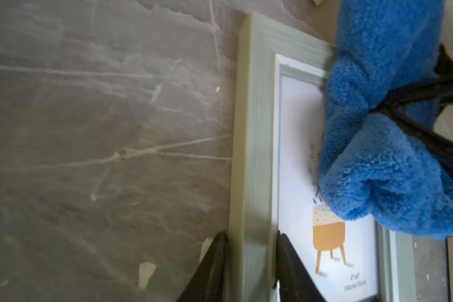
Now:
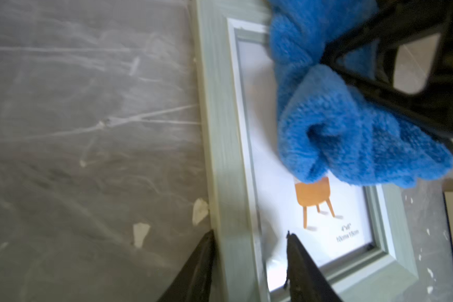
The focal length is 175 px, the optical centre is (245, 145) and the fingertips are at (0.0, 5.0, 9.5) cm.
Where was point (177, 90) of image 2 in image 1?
[196, 122]
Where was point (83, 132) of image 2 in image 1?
[96, 163]
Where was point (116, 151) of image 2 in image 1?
[129, 185]
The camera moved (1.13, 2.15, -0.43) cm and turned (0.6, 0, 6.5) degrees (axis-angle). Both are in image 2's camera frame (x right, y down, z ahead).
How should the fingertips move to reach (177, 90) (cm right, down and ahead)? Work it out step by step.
In image 1: (196, 122)
Lens distortion: small
With the camera's turn undone = (196, 122) rotated by (-0.6, 0, -6.5) degrees = (194, 130)
Parallax in y = 130 - 90 = 40 px
Pixels from centre = 130 - 145 = -15 px
Depth = (focal length * move down - pixels from centre * move ahead) / parallax = (175 * 2.15 - (-15) * (-0.43)) / 40 = (376.25 - 6.45) / 40 = 369.8 / 40 = 9.2 cm
Right of the camera ~ -3.6 cm
Down from the camera ~ -2.7 cm
From the fingertips = (right, down, depth) - fingertips = (-3.6, -2.7, 9.2) - (0.0, 5.0, 9.5) = (-3.6, -7.7, -0.3) cm
Between the fingers? no
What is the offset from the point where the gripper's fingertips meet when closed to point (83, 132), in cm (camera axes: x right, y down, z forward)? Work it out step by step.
In image 1: (96, 163)
Lens distortion: small
With the camera's turn undone = (96, 163) rotated by (-0.6, 0, -6.5) degrees = (99, 182)
Parallax in y = 182 - 132 = 50 px
Pixels from centre = 182 - 145 = 37 px
Depth = (focal length * move down - pixels from centre * move ahead) / parallax = (175 * 2.15 - 37 * (-0.43)) / 50 = (376.25 - (-15.91)) / 50 = 392.16 / 50 = 7.8 cm
Right of the camera = (x - centre x) * depth / focal length = (83 - 245) * 7.8 / 175 = -7.2 cm
Down from the camera = (y - centre y) * depth / focal length = (132 - 145) * 7.8 / 175 = -0.6 cm
From the fingertips = (right, down, depth) - fingertips = (-7.2, -0.6, 7.8) - (0.0, 5.0, 9.5) = (-7.2, -5.6, -1.7) cm
Between the fingers? no
